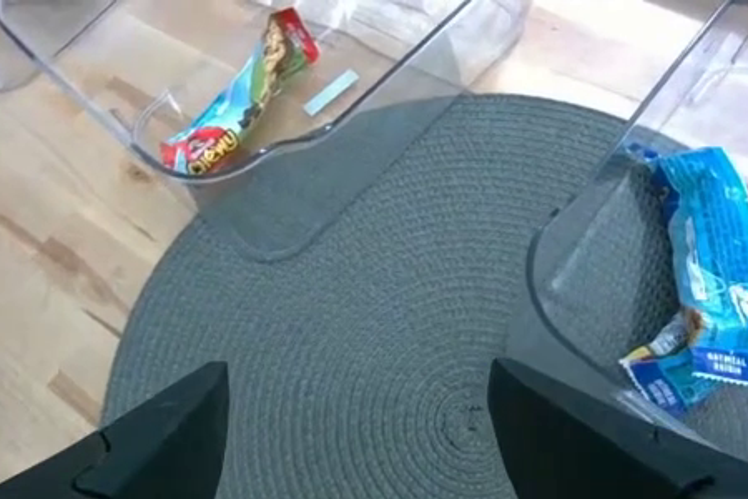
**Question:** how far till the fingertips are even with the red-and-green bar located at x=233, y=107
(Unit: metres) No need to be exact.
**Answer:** Something like 0.23 m.

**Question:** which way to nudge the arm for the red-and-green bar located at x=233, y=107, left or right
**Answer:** Left.

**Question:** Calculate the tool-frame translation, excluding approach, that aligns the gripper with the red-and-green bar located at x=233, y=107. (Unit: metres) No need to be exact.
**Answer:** Move the gripper 0.06 m left and 0.05 m up.

